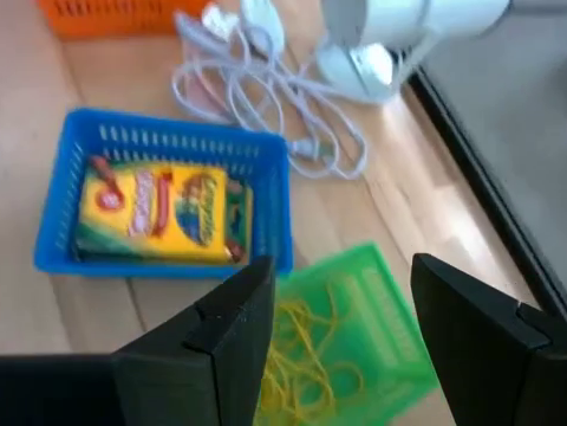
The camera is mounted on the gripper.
Prompt: What's the camera-distance offset of point (370, 90) beyond point (97, 206)?
Response: about 14.8 cm

Prompt: What's the straight distance from point (97, 206) over to point (525, 181)?
Response: about 190.4 cm

Prompt: what depth is point (49, 323) at
Response: about 26.8 cm

Prompt: Tell me: point (310, 284) or point (190, 58), which is nearer the camera?
Response: point (310, 284)

Prompt: What distance is point (525, 181) from the camera at?
Response: about 169.9 cm

